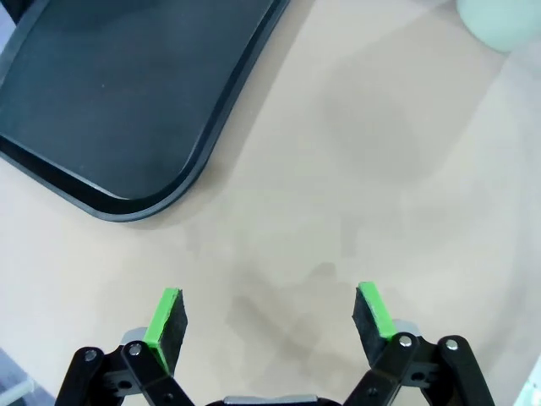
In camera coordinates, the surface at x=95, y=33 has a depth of 7.6 in.
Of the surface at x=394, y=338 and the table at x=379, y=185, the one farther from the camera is the table at x=379, y=185.
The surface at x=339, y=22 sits 7.3 in from the camera.
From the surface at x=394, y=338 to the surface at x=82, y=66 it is 10.4 in.
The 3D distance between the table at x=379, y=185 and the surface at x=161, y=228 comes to 5.4 in.
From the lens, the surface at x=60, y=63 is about 7.6 in away.
